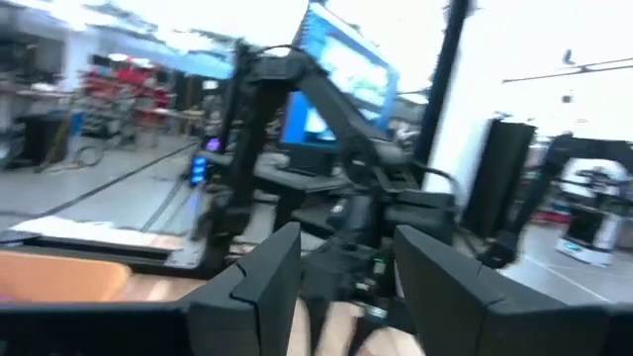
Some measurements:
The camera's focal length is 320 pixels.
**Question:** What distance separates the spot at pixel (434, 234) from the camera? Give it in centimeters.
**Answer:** 32.9 centimeters

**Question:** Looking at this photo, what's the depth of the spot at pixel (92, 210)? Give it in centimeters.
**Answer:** 263.9 centimeters

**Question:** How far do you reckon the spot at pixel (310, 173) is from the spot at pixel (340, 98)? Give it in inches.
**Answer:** 24.8 inches

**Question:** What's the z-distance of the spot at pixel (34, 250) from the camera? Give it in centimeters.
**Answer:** 54.9 centimeters

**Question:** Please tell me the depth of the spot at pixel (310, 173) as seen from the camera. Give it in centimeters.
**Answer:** 104.6 centimeters

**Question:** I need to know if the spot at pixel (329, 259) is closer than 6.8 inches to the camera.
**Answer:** No

